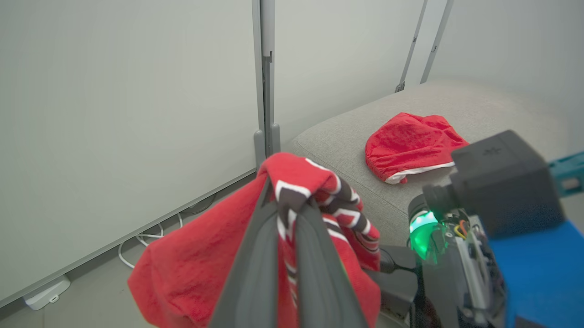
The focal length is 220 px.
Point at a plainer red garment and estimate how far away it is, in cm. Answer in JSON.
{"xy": [410, 146], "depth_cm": 41.4}
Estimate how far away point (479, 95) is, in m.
0.803
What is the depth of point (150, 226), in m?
0.664
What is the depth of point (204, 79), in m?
0.586
